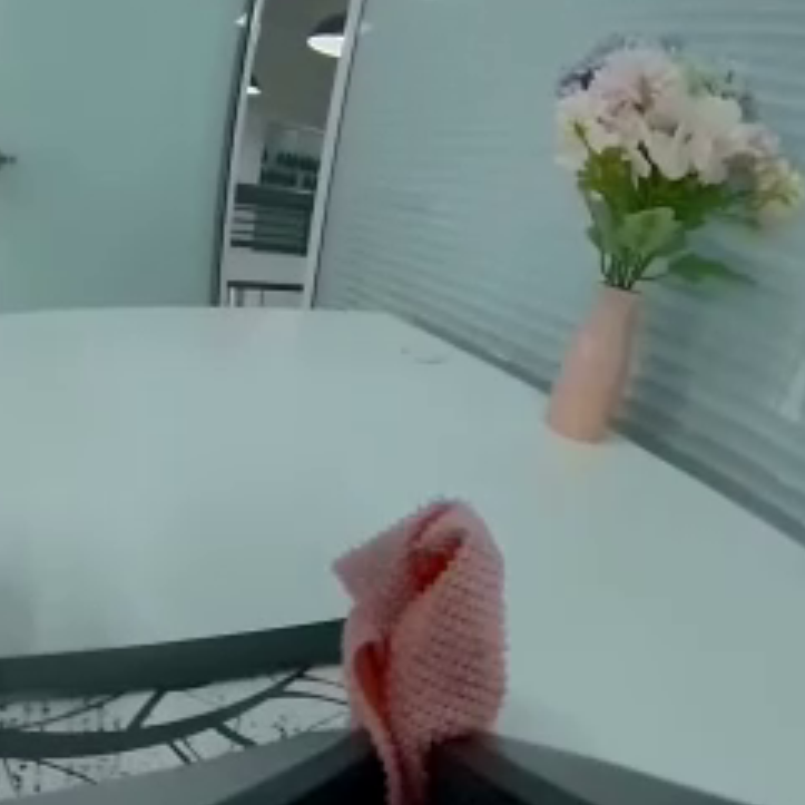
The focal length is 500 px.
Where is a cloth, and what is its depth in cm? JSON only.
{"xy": [432, 599], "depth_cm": 10.4}
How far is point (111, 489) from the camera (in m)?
0.235
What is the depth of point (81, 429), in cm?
27.8
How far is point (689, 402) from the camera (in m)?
0.409
